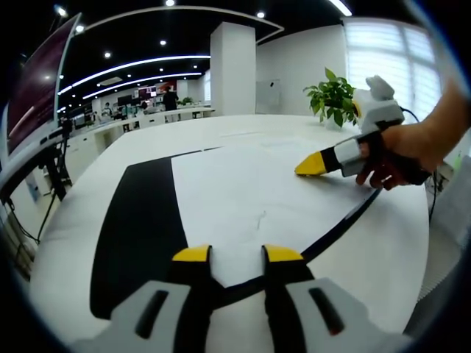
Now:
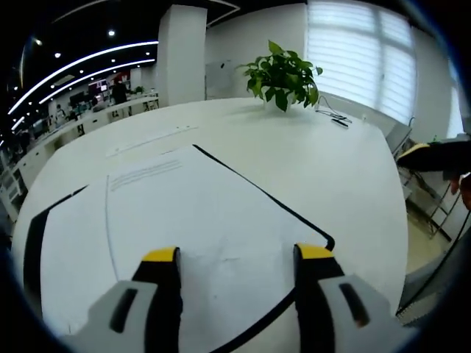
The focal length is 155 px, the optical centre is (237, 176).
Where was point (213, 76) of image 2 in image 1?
[263, 94]
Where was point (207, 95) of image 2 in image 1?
[256, 110]
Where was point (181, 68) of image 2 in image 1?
[234, 83]
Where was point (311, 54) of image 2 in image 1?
[352, 76]
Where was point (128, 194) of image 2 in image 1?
[280, 151]
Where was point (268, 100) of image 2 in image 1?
[328, 117]
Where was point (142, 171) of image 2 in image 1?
[278, 143]
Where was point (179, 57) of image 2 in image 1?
[233, 73]
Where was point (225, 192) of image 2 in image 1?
hidden
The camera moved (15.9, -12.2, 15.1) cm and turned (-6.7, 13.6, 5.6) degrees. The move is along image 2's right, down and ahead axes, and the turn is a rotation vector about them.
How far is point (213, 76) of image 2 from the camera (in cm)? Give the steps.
Same point in image 1: (263, 94)
Lens distortion: too large to triangulate
Depth by eye ≈ 284.7 cm
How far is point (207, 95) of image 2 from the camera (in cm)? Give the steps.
Same point in image 1: (256, 110)
Lens distortion: too large to triangulate
Depth by eye ≈ 323.2 cm
